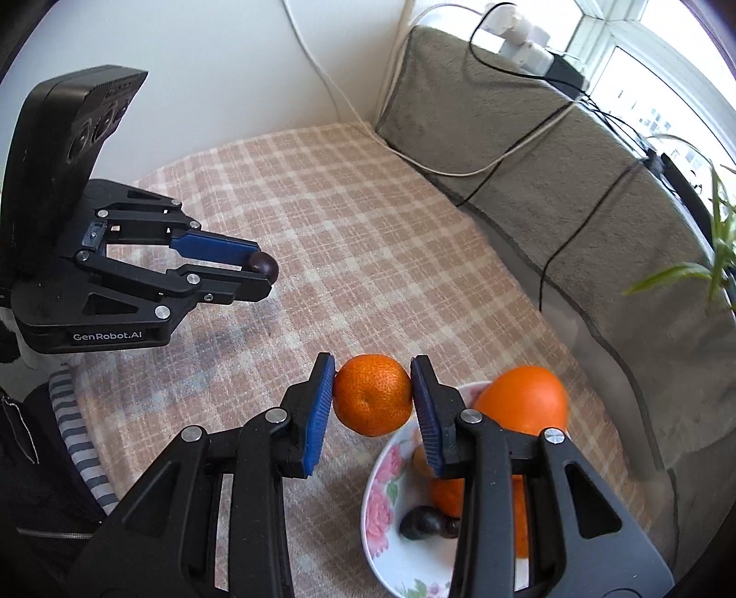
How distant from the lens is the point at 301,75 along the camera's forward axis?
296 mm

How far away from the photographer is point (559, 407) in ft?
0.42

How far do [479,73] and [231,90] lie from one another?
0.30m

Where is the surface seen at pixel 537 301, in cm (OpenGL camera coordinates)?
(19.4, -1.4, -28.9)

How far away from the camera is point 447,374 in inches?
8.45

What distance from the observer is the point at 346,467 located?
161 millimetres

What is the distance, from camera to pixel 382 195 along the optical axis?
31.6cm

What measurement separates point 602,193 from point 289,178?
33.5 cm

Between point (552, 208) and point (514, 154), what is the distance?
2.82 inches

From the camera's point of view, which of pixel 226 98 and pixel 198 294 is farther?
pixel 226 98

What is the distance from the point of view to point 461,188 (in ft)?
1.11

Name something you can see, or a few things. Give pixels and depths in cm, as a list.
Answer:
- mandarin (372,398): 10.7 cm
- plum (266,267): 15.9 cm
- floral plate (368,506): 12.5 cm

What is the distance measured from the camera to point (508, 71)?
0.20 meters

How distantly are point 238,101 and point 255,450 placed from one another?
388 millimetres

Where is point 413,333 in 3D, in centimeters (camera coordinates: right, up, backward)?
(3.5, -3.5, -22.9)

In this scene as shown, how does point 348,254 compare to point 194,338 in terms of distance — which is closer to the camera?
point 194,338

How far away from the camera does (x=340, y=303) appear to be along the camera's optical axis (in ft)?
0.76
